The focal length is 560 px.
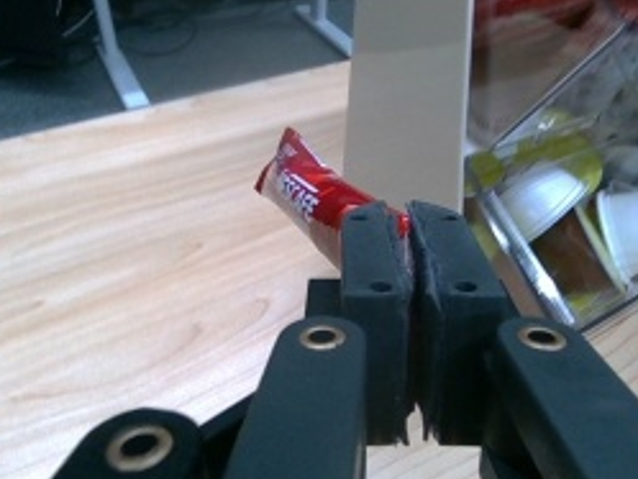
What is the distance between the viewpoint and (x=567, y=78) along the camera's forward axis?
0.655 feet

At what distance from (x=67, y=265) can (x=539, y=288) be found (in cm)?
27.6

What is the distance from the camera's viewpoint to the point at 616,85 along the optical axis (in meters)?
0.284

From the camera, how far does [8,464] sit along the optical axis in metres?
0.267

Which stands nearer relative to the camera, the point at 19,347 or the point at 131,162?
the point at 19,347

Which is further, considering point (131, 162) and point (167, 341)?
point (131, 162)

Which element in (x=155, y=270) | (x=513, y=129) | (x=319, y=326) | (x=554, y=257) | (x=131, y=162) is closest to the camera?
(x=319, y=326)

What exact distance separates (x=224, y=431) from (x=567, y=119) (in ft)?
0.887

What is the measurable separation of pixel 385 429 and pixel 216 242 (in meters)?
0.301

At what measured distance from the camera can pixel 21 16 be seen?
1.457m

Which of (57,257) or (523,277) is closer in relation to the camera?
(523,277)

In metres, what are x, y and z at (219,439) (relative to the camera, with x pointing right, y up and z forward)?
(-0.011, -0.023, 0.065)

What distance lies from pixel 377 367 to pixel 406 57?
0.198 metres

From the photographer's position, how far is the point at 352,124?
314mm

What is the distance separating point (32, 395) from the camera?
290 mm

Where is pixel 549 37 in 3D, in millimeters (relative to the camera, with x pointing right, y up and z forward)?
(86, 75, 199)

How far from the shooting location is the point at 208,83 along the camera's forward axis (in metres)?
1.709

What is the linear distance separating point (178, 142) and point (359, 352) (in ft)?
1.324

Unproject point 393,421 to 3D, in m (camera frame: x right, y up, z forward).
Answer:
(0.011, -0.026, 0.081)

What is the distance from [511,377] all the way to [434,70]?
0.190m

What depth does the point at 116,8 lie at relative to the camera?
6.570 feet

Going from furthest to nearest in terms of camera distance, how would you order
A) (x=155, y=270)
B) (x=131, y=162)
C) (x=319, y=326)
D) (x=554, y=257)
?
(x=131, y=162) > (x=155, y=270) > (x=554, y=257) > (x=319, y=326)

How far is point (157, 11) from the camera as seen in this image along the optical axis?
6.669 ft
